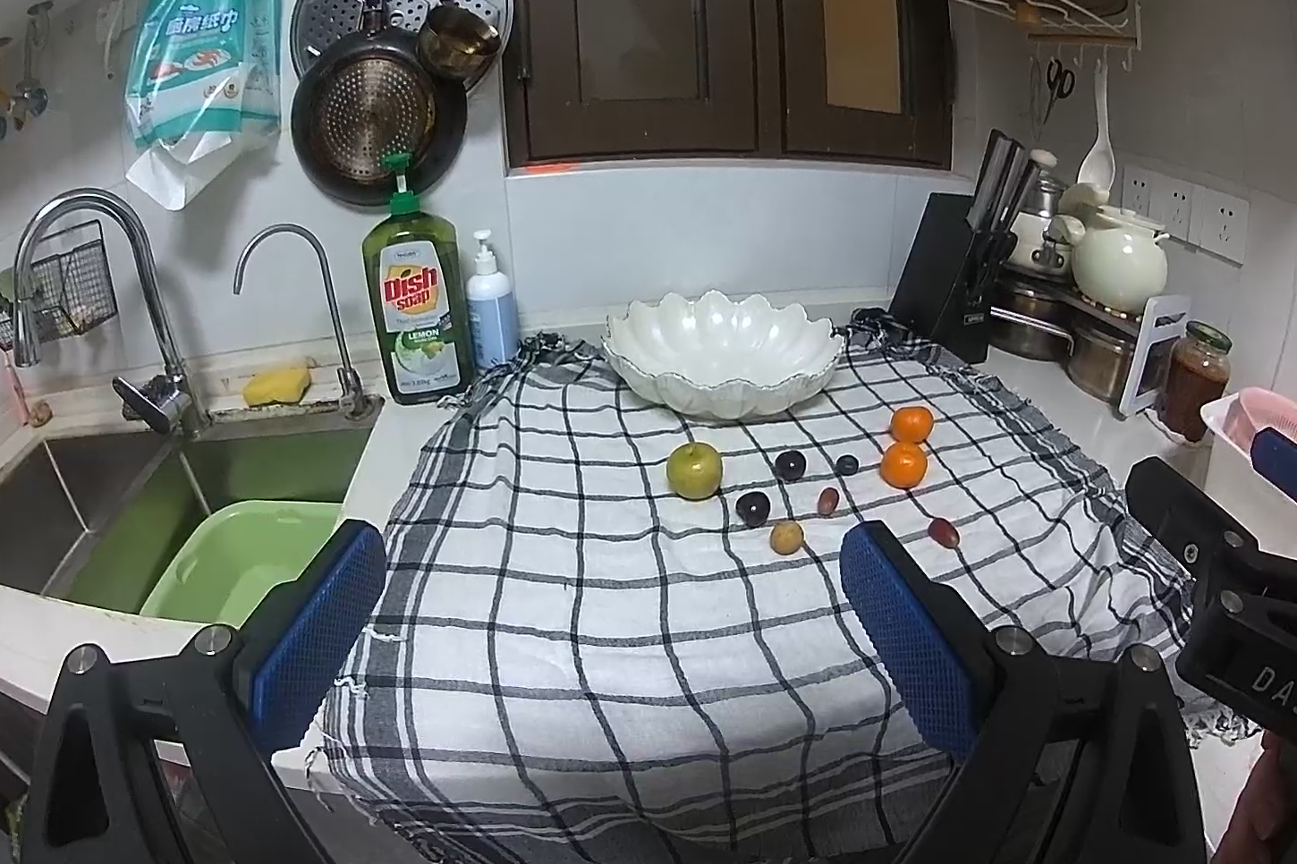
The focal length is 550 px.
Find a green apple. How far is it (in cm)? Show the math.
Position in the image: (693, 471)
Edges: (694, 441), (694, 500)
Apparent size = 500 − 441 = 59 px
Real size ≈ 5.0 cm
Depth = focal length × real size ÷ apparent size = 550 × 5.0 ÷ 59 = 46.6 cm
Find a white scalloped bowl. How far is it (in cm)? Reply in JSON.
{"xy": [723, 355], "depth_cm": 70.9}
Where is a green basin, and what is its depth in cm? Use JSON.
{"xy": [235, 556], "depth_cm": 60.6}
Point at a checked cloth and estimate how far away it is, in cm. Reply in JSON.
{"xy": [620, 619], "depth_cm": 34.3}
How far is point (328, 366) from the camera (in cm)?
71.4
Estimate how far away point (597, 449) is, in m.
0.537
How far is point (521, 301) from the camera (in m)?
0.732
